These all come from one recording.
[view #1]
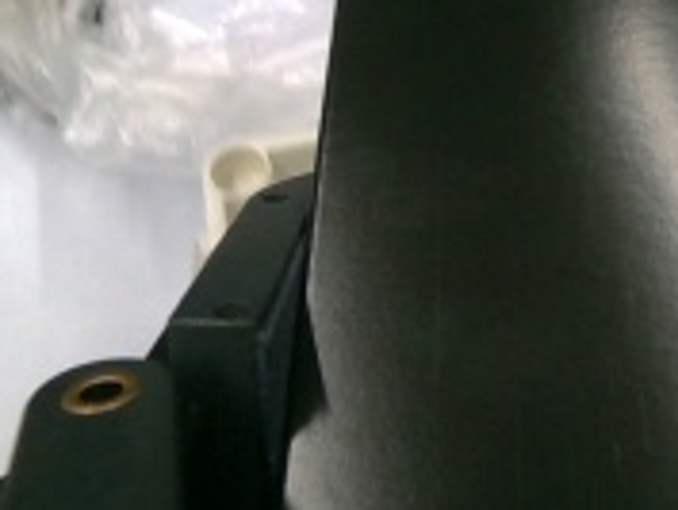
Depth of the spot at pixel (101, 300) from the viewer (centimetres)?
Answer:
31.1
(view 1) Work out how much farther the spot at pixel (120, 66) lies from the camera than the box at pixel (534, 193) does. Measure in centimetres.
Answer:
19.6
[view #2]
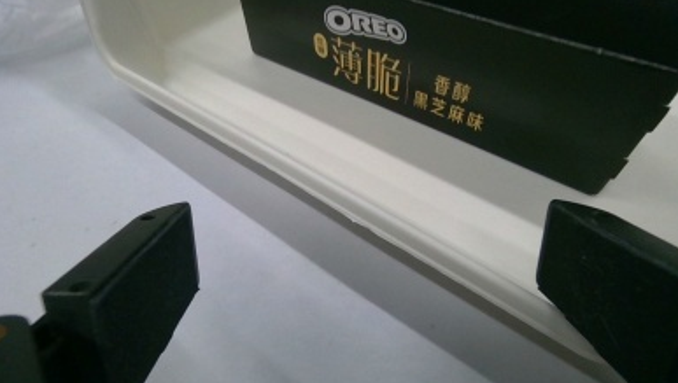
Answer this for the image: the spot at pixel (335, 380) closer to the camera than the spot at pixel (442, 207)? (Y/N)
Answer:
Y
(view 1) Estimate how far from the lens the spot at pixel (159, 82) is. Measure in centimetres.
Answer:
28.1
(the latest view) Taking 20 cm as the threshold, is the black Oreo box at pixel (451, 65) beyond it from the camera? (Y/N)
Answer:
N
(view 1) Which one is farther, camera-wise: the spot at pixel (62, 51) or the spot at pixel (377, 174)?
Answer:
spot at pixel (62, 51)
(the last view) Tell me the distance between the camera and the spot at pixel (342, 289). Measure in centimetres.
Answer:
12.5
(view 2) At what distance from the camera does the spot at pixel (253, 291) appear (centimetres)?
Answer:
12.6
